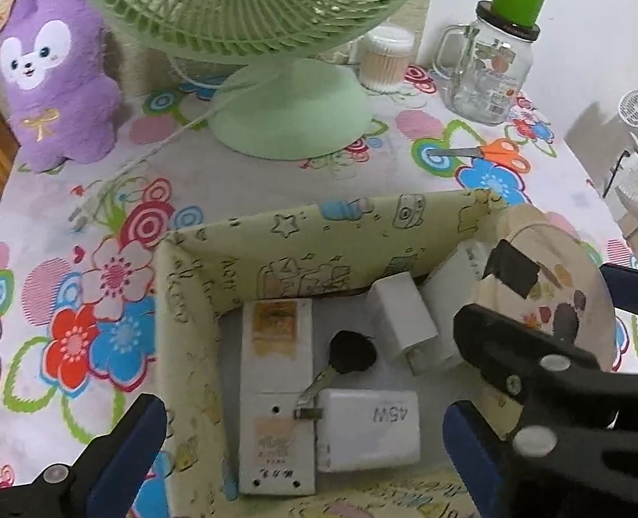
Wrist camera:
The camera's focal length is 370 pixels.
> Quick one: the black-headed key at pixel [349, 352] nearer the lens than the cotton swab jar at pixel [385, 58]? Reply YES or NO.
YES
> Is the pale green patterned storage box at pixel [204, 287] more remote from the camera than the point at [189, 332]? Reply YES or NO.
YES
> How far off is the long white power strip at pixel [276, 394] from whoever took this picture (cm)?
20.1
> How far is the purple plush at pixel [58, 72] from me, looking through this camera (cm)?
24.6
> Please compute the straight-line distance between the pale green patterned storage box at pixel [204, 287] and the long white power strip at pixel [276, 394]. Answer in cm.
7.6
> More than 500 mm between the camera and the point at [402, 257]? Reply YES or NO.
NO
